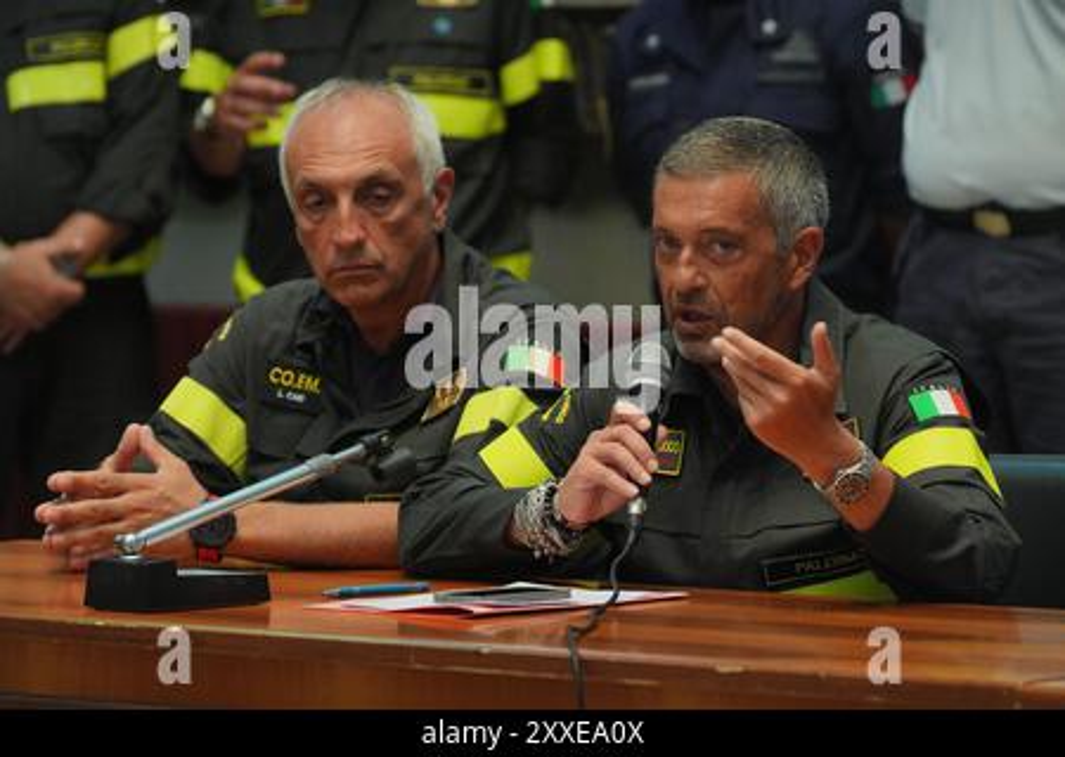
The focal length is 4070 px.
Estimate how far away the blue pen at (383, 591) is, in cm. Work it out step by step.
Edge pixels: (323, 594), (429, 586)
Physical size across the line of sight ≈ 15.5 cm
Size in pixels = √((429 − 323)² + (594 − 586)²) = 106 px
Distance from the camera = focal length × physical size ÷ size in pixels = 4070 × 15.5 ÷ 106 = 595.1 cm
